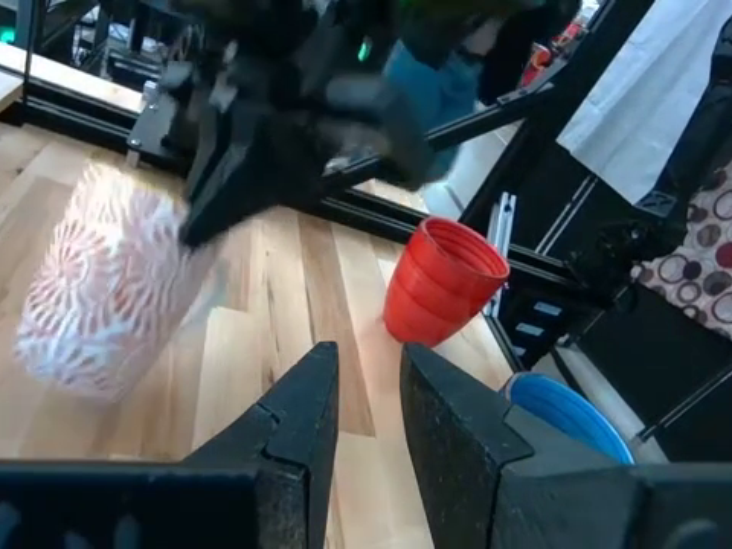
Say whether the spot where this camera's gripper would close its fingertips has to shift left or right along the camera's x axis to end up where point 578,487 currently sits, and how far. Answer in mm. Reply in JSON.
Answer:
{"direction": "right", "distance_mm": 18}

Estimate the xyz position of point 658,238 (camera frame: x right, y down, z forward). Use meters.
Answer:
(0.397, -0.049, 0.701)

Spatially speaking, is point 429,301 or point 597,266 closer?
point 429,301

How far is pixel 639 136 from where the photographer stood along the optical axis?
2.354 m

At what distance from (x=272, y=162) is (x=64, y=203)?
262 mm

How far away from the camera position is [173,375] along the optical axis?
0.320 m

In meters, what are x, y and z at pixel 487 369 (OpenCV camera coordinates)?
(0.120, 0.095, 0.503)

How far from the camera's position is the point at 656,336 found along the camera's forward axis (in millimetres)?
2267

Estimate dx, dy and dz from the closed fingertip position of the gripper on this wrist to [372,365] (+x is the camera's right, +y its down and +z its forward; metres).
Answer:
(0.003, 0.058, 0.318)

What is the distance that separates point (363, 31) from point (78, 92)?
0.422 meters

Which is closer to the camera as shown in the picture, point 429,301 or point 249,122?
point 249,122

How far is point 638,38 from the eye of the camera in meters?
2.420

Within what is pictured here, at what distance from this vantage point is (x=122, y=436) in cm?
27.2

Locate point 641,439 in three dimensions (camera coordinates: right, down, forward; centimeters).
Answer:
(118.0, 71.4, 219.6)

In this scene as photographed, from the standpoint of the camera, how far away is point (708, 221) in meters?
2.122

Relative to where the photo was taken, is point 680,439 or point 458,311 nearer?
point 458,311

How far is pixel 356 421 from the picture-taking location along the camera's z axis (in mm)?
367

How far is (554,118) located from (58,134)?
21.05 inches

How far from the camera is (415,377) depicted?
0.295 ft

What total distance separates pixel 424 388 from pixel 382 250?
1.710 feet

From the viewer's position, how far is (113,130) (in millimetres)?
500

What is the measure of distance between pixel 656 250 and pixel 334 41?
2.078 ft

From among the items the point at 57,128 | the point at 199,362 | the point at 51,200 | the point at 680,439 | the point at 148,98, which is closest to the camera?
the point at 199,362

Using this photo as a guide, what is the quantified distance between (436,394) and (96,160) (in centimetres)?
50.2

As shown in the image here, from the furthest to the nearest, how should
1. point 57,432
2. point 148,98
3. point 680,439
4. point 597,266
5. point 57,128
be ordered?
1. point 680,439
2. point 597,266
3. point 148,98
4. point 57,128
5. point 57,432

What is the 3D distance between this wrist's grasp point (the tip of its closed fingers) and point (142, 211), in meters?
0.164

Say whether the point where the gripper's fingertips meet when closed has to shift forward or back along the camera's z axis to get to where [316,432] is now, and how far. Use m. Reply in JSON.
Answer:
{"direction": "back", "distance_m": 0.045}
